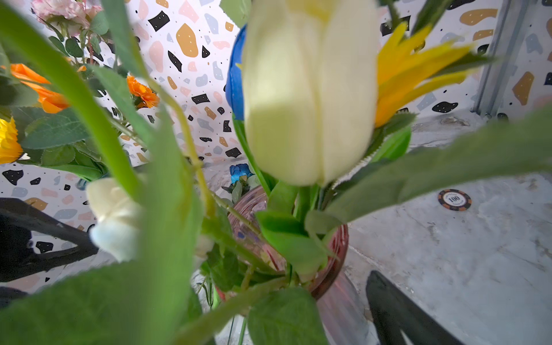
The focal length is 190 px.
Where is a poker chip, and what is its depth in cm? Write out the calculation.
Location: (453, 199)
Edges: (451, 210), (458, 189)
Size in the image = √((458 − 451)² + (210 − 189)²) = 22 px
Physical size ≈ 3.7 cm
Depth = focal length × physical size ÷ size in the image = 190 × 3.7 ÷ 22 = 32.0 cm
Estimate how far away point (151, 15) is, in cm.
45.2
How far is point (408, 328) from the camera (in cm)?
6.7
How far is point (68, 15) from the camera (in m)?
0.37
